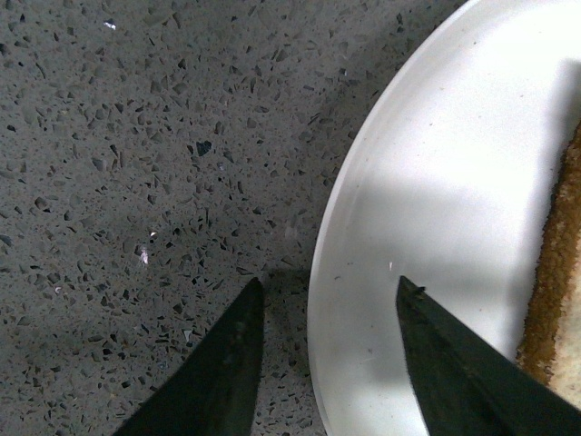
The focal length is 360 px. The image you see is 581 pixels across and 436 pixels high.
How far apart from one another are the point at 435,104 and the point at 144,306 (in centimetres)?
9.4

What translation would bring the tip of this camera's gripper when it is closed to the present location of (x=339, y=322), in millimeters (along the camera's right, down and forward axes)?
(4, 9, 0)

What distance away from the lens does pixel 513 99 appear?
0.10 metres

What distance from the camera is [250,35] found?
9.0 centimetres

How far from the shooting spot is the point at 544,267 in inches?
4.25

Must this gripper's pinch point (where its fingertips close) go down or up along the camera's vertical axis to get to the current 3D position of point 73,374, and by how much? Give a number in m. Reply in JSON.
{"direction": "down", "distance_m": 0.021}

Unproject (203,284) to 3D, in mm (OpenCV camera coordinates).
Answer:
(-23, 16, 96)

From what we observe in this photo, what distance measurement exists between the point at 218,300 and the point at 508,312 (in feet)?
0.29

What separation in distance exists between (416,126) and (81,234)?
0.09 m

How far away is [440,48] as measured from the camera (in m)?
0.09

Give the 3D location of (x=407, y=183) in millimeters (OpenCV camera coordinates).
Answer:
(32, -11, 100)

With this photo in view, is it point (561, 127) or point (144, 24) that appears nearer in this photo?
point (144, 24)

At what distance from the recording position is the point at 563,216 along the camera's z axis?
0.340 ft

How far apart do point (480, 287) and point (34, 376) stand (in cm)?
12.5

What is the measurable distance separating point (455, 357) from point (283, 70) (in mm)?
76

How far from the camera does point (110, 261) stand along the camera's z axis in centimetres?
9.1

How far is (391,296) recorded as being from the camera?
10.0cm

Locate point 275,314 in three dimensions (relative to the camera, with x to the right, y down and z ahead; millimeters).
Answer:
(-4, 25, 100)

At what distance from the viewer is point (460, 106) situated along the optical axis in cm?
10.0

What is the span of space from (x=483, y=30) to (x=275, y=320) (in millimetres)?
96

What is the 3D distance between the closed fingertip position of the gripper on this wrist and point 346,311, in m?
0.008

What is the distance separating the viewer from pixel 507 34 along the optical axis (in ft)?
0.32

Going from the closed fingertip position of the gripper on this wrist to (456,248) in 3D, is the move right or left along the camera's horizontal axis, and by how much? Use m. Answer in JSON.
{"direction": "right", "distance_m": 0.038}
